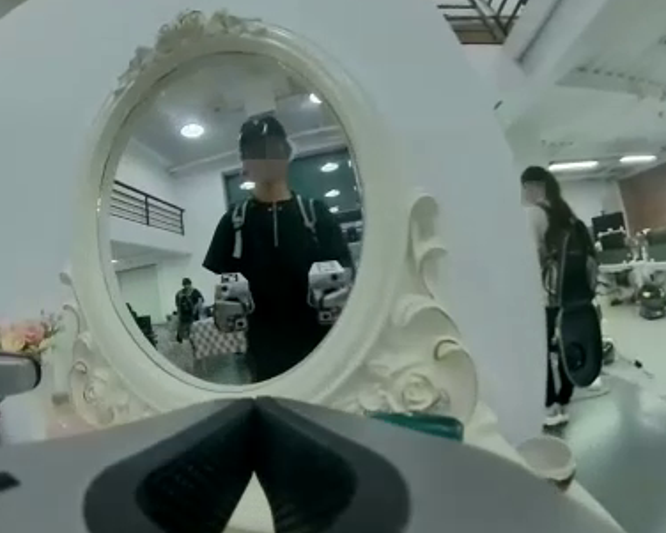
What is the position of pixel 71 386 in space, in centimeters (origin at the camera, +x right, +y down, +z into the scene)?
(-45.4, 23.1, 30.7)

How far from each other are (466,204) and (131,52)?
25.97 inches

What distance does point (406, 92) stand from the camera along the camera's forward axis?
0.36 meters

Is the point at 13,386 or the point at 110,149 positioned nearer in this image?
the point at 13,386

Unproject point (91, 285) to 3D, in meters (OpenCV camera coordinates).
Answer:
(-0.400, 0.035, 0.329)

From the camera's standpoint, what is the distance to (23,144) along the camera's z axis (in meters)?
0.32

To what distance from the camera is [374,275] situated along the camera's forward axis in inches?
13.05

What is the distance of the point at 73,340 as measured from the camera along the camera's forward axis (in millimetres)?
322

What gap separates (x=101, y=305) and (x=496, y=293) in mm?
600

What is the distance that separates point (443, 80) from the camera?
1.258ft

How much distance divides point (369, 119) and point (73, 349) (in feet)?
2.03

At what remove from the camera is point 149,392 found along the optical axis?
0.31m

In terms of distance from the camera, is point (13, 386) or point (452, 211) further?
point (452, 211)

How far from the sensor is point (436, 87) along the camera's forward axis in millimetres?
378

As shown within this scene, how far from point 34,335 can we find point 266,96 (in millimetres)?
574

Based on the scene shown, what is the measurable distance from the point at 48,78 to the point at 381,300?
2.912 ft

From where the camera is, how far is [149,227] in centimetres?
38.9

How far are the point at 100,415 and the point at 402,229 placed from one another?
559 mm

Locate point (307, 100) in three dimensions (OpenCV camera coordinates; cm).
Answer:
(-2.8, -26.4, 38.9)

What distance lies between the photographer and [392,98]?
35.4 cm

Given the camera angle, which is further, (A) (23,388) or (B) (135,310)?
(B) (135,310)
